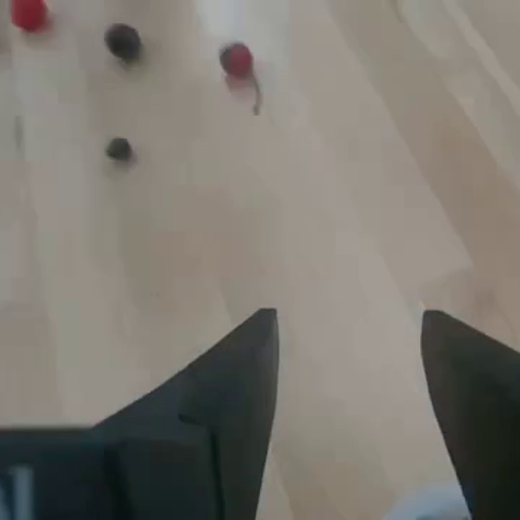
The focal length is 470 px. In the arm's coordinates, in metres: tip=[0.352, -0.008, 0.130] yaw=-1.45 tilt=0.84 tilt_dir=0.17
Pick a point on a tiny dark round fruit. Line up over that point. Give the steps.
Tiny dark round fruit: pixel (124, 41)
Where the gripper would land: (347, 427)
Offset right in the picture: about -0.150 m
Offset up in the picture: about 0.257 m
Picture right, in the arm's axes = (cos(yaw), sin(yaw)) = (cos(-1.45), sin(-1.45)) = (0.121, -0.993)
Picture up, in the arm's axes = (-sin(yaw), cos(yaw)) = (0.993, 0.121)
Move = offset right * picture right + offset up * picture up = -0.150 * (0.121, -0.993) + 0.257 * (0.993, 0.121) = (0.237, 0.180) m
Target = tip + move = (0.352, -0.008) + (0.237, 0.180) = (0.589, 0.172) m
Distance to move = sqrt(0.237^2 + 0.180^2) = 0.298 m
Lined up already (within 0.02 m)? 0.298 >= 0.02, so no
